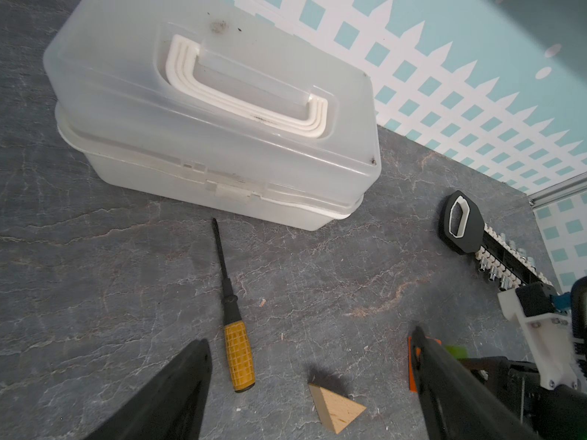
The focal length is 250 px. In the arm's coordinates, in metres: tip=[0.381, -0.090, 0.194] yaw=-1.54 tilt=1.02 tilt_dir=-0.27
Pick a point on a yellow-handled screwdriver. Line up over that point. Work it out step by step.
Yellow-handled screwdriver: pixel (238, 358)
Spot straight below the gripper: (229, 356)
Gap right in the picture ≈ 0.007 m
Gap up in the picture ≈ -0.001 m
Picture right, in the arm's axes = (cos(yaw), sin(yaw)) = (cos(-1.54), sin(-1.54)) = (0.031, -1.000)
Picture up, in the arm's axes = (-sin(yaw), cos(yaw)) = (1.000, 0.031)
Move = gap right × picture right + gap up × picture up = 0.007 × (0.031, -1.000) + (-0.001) × (1.000, 0.031) = (-0.001, -0.007) m
New position = tip + move = (0.381, -0.090) + (-0.001, -0.007) = (0.380, -0.097) m
Length of the move = √((-0.001)² + (-0.007)²) = 0.007 m
Already lined up (within 0.02 m)? 0.007 < 0.02, so yes
